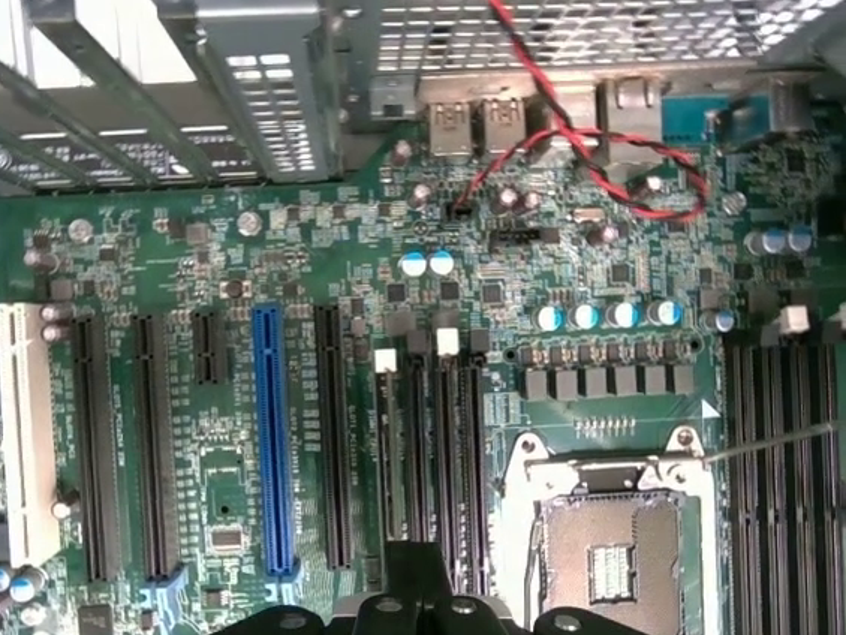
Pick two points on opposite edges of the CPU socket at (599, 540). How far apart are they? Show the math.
Physical size ~ 8.1 cm
Edge pixels: (493, 540), (716, 540)
Apparent size = 716 - 493 = 223 px
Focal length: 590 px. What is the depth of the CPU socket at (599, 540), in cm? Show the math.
Depth = focal length * physical size / apparent size = 590 * 8.1 / 223 = 21.4 cm
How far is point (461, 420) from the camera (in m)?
0.206
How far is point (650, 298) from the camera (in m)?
0.208
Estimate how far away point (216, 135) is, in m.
0.155
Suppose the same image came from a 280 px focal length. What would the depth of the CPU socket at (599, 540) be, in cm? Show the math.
Depth = focal length * physical size / apparent size = 280 * 8.1 / 223 = 10.2 cm
